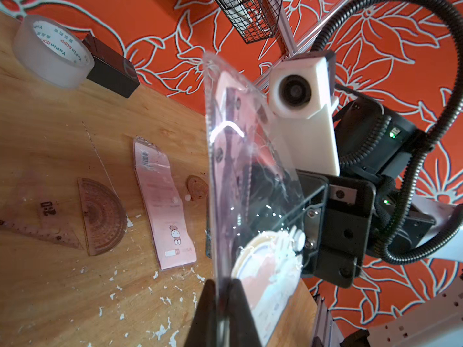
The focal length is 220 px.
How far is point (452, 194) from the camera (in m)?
0.60
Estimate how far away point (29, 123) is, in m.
0.28
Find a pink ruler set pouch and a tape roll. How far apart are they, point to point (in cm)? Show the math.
Pink ruler set pouch: pixel (174, 247), depth ≈ 34.3 cm
Tape roll: pixel (47, 48), depth ≈ 31.1 cm
Gap in the image plane ≈ 32.8 cm
Depth gap = 34.3 − 31.1 = 3.2 cm
Distance = √(gap in the image plane² + depth gap²) = √(32.8² + 3.2²) = 33.0 cm
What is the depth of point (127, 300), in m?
0.25
